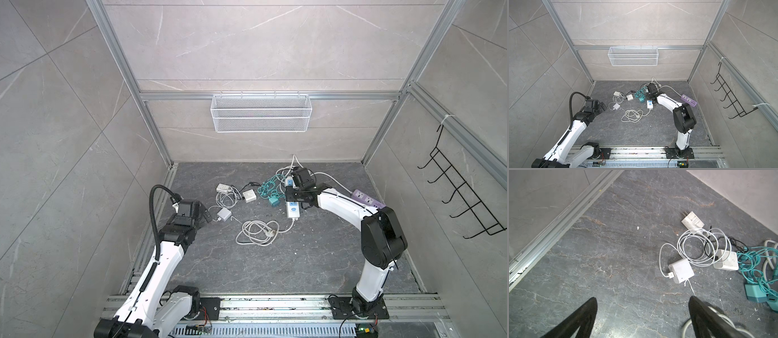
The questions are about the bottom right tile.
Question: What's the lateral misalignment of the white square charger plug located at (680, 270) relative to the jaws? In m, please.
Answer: Right 0.101 meters.

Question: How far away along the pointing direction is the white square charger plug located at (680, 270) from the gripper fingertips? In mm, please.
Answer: 137 millimeters.

